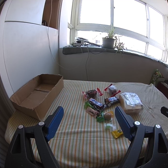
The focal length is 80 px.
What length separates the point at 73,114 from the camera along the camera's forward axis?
0.264 meters

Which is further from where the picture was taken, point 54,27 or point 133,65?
point 133,65

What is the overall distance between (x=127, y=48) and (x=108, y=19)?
2.312ft

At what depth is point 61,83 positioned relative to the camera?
39.1cm

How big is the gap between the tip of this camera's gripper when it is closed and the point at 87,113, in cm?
15.6

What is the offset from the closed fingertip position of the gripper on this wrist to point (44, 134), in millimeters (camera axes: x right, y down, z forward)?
(-47, 10, -72)

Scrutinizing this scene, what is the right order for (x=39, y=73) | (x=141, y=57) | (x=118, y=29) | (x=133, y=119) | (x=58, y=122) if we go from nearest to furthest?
(x=58, y=122) → (x=133, y=119) → (x=39, y=73) → (x=141, y=57) → (x=118, y=29)

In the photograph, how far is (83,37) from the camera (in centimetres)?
132.3

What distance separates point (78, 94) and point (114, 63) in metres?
0.574

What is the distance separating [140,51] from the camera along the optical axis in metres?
1.311

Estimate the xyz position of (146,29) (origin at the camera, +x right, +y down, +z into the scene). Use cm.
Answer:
(136.5, -125.0, 104.4)

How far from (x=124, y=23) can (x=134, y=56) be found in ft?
3.391

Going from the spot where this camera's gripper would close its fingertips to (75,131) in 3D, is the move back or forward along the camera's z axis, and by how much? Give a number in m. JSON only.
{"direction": "forward", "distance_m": 0.072}

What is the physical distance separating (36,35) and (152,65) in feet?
3.926

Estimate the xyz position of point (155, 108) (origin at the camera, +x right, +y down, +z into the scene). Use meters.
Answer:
(0.342, 0.115, 0.257)

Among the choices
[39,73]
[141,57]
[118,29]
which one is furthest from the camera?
[118,29]

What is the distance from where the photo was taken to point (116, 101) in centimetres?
31.0

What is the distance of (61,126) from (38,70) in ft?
1.318

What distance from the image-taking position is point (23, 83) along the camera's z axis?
32.4 centimetres

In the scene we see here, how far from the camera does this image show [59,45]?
2.378ft

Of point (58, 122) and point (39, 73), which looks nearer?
point (58, 122)

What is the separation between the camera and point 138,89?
404 millimetres

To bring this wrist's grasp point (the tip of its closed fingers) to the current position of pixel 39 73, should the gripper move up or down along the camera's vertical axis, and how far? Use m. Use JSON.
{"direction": "up", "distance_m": 0.107}

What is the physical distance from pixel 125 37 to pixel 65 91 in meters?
1.583

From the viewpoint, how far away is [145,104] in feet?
0.933

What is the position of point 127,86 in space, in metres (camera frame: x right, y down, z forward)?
(0.265, 0.012, 0.440)

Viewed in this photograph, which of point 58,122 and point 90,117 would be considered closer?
point 58,122
